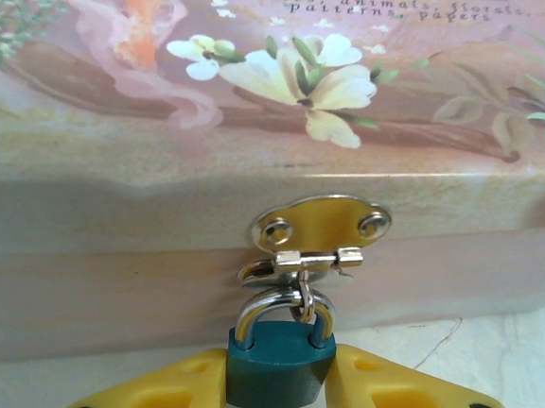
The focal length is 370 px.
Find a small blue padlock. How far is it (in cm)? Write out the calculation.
Pixel: (278, 359)
Edges: (228, 347), (335, 353)
Apparent size = sqrt((335 - 228)^2 + (353 - 347)^2) = 107 px
Physical size ≈ 2.3 cm
Depth = focal length * physical size / apparent size = 370 * 2.3 / 107 = 8.0 cm
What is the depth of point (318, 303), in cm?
7.4
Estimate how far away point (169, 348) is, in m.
0.117
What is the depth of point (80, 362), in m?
0.111
